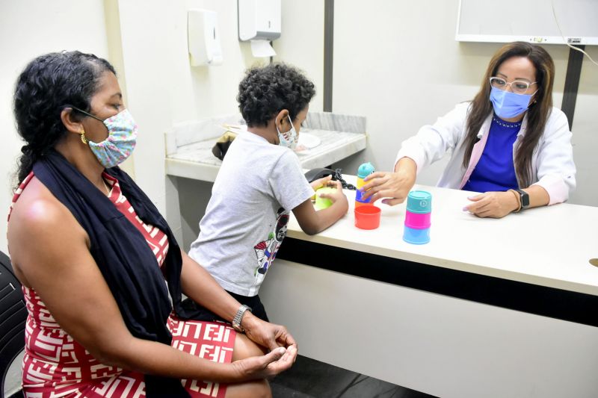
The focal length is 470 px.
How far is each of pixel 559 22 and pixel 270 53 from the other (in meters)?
1.54

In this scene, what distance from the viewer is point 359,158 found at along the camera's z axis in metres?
2.90

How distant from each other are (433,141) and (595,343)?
916mm

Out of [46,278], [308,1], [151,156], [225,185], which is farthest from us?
[308,1]

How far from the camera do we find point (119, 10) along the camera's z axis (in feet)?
6.11

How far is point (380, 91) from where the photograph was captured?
108 inches

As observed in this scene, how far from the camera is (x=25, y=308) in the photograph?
3.63ft

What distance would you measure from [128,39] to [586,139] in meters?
2.19

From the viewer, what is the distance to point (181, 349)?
1.12 m

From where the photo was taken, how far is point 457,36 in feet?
7.88

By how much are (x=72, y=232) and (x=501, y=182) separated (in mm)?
1523

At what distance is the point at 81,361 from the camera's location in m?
0.98

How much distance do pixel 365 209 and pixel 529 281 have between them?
0.47 meters

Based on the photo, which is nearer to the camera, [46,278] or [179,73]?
[46,278]

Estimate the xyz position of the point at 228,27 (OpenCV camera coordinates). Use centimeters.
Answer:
(-38, -93, 252)

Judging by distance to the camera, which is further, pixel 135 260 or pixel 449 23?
pixel 449 23

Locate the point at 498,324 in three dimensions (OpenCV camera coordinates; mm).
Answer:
(515, 325, 1202)

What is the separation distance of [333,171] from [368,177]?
22 cm

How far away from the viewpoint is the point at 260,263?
136 centimetres

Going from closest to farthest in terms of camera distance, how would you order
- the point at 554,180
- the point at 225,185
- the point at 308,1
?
the point at 225,185, the point at 554,180, the point at 308,1

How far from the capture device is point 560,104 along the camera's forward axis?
2.31m

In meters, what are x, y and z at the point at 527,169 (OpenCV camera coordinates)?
(0.84, -0.11, 1.72)

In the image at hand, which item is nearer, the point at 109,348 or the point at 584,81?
the point at 109,348
